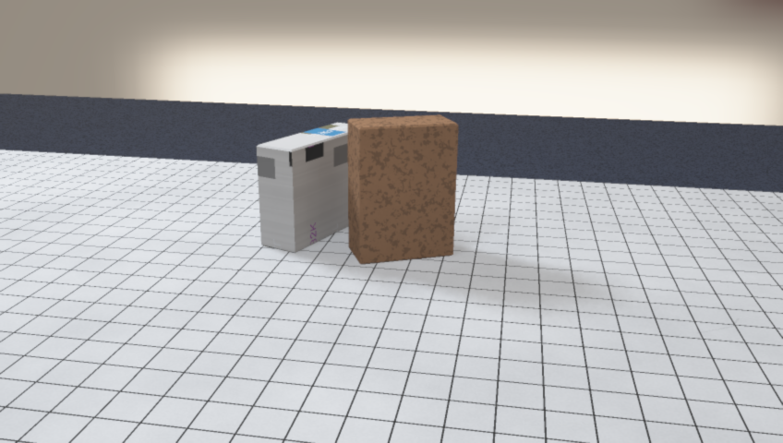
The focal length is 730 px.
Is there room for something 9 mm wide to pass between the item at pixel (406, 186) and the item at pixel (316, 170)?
yes
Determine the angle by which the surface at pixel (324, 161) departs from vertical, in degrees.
0 deg
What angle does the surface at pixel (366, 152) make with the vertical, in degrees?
0 deg
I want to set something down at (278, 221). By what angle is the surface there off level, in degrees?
90 deg
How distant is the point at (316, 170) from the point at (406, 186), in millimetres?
49 mm
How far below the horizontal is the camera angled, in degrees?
19 deg
